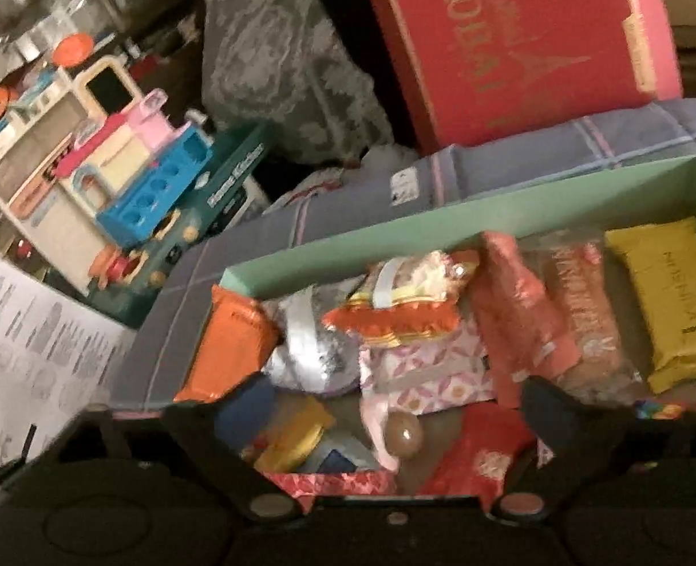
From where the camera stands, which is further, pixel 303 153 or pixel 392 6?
pixel 303 153

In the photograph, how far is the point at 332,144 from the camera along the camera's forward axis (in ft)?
3.131

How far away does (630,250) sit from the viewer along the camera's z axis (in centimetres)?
22.3

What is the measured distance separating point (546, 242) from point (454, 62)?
0.968 feet

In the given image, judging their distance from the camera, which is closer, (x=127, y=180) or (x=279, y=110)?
(x=127, y=180)

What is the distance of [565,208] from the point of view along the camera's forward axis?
254 millimetres

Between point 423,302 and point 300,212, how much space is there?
277mm

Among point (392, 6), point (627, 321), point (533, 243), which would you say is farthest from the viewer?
point (392, 6)

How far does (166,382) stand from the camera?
406 millimetres

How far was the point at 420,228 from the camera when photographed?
0.969ft

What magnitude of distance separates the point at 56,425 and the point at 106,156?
21.81 inches

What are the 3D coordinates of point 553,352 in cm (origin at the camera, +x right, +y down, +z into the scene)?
(10.7, 3.7, 20.3)

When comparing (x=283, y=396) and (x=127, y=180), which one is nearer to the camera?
(x=283, y=396)

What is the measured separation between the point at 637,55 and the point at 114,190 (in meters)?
0.923

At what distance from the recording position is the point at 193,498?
0.184ft

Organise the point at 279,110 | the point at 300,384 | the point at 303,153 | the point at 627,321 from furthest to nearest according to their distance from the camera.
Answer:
the point at 303,153
the point at 279,110
the point at 300,384
the point at 627,321

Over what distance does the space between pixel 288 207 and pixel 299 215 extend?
0.095 feet

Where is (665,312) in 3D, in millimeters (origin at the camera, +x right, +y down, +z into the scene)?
(175, 17, 188)

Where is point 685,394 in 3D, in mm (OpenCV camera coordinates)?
(183, 63, 173)

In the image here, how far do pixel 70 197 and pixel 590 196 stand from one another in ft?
3.132

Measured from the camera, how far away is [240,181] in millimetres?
871

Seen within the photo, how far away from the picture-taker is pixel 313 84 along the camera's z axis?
32.60 inches

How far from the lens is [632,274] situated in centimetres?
21.4
